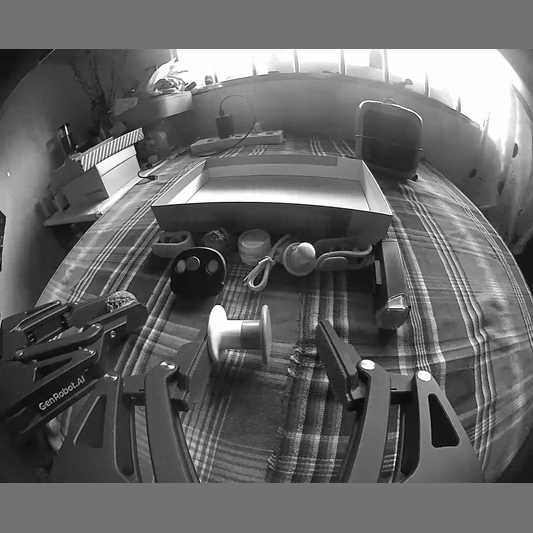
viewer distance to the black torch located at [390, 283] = 11.4 cm.
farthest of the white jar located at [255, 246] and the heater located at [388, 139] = The heater.
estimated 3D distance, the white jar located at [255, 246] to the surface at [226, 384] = 10.2 cm.
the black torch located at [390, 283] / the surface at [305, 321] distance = 6.2 cm.
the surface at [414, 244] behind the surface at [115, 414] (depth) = 12.5 cm.
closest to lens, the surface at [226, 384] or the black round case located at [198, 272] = The surface at [226, 384].
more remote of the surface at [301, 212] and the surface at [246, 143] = The surface at [246, 143].
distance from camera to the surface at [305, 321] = 13.0 cm.
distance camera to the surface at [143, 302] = 15.3 cm.
